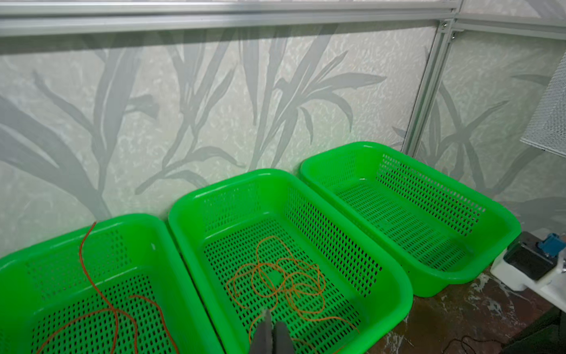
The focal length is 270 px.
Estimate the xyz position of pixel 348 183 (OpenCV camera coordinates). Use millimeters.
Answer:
(171, 15, 719)

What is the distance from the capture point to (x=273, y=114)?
55.7 centimetres

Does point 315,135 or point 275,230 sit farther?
point 315,135

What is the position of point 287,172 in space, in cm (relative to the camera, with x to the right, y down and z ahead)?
(0.8, -0.9, 59.3)

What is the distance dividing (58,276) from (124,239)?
0.105 meters

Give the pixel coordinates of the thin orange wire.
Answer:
[276,281]

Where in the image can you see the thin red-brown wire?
[116,314]

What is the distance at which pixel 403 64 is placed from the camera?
0.697 metres

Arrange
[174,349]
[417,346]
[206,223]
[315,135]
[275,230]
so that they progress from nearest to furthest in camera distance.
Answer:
[174,349] < [417,346] < [206,223] < [275,230] < [315,135]

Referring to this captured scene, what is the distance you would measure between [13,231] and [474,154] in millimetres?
967

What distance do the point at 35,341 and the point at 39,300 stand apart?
0.059 metres

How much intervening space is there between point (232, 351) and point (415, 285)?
0.317 meters

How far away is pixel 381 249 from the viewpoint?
424 millimetres

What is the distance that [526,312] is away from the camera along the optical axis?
45.9 centimetres

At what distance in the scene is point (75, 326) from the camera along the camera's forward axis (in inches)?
15.47

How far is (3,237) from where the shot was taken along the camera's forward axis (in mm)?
389

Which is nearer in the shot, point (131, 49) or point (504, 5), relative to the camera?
point (131, 49)

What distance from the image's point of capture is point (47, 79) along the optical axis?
0.342 meters

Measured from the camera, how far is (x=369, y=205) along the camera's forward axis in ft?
2.164
